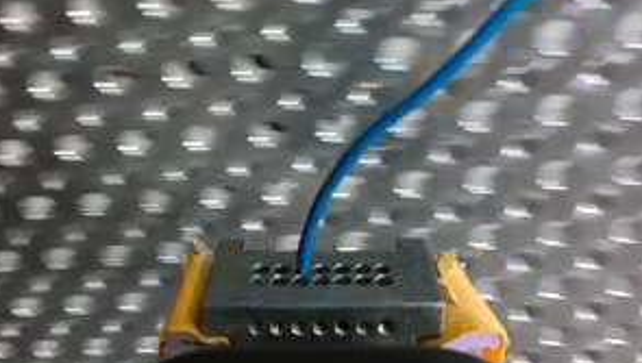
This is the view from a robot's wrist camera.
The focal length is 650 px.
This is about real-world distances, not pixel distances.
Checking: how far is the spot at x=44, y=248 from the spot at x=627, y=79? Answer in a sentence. The spot at x=627, y=79 lies at a distance from the spot at x=44, y=248 of about 18.5 cm.
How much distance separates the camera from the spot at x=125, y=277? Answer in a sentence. The spot at x=125, y=277 is at a depth of 22.2 cm.
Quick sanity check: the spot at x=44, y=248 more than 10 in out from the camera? no
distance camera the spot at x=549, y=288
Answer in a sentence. The range from the camera to the spot at x=549, y=288 is 20.8 cm.
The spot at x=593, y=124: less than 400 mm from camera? yes
